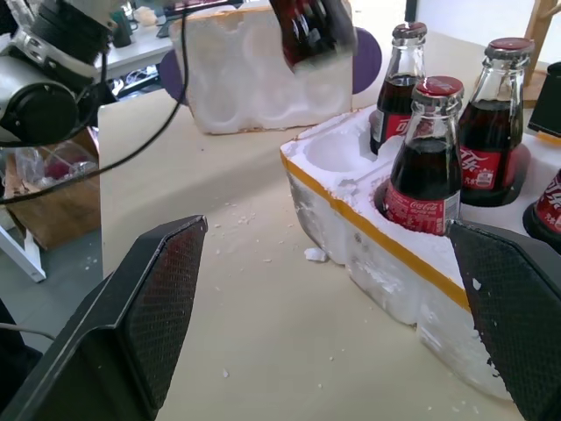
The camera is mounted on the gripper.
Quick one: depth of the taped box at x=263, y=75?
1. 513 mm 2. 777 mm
1
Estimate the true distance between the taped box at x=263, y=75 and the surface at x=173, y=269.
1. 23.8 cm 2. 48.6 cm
2
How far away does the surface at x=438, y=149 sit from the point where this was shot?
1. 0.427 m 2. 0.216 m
2
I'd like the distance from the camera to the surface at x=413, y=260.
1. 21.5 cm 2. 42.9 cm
1
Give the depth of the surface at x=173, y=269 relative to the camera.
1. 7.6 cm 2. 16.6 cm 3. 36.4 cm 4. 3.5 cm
1
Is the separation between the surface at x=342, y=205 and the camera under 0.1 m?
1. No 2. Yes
1
